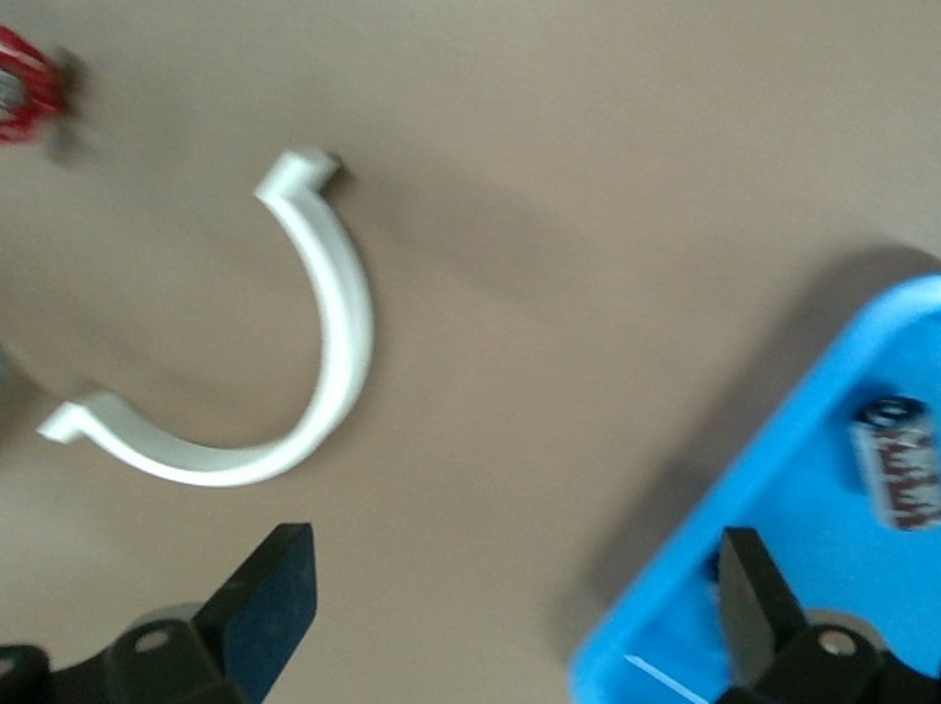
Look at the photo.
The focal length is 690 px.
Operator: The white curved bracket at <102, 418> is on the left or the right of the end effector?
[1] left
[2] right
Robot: 1
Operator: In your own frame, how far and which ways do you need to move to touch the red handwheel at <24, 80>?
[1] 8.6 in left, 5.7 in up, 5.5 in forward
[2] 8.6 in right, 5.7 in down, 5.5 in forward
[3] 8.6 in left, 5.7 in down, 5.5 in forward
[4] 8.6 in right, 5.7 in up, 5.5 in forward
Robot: 1
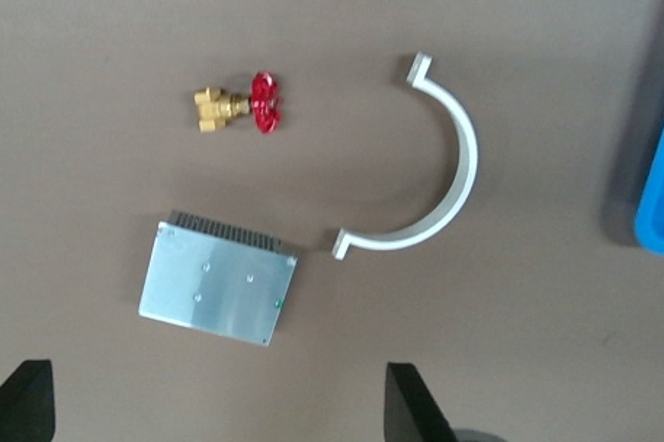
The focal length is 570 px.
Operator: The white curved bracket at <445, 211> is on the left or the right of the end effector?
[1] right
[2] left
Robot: 1
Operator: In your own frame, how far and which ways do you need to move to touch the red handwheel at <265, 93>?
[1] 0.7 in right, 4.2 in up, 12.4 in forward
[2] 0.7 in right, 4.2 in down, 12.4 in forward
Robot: 1
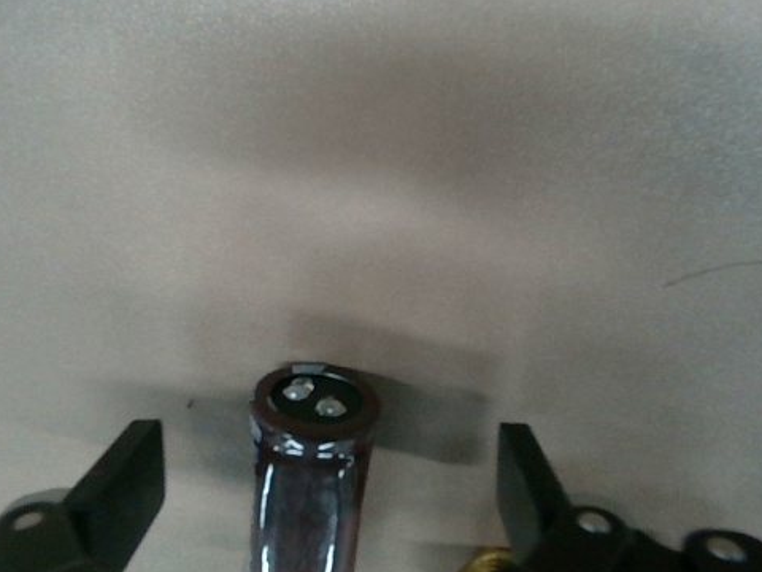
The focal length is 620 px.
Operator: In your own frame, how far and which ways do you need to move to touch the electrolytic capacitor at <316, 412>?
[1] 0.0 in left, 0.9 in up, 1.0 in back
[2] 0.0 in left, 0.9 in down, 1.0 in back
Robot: 1
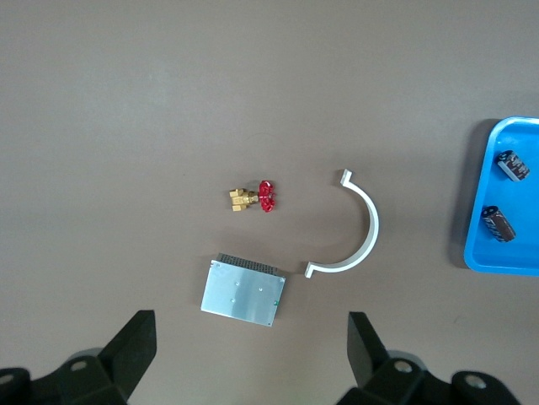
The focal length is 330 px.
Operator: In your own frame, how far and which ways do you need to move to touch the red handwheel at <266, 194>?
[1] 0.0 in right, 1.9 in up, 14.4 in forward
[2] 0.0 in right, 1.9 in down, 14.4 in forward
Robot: 1
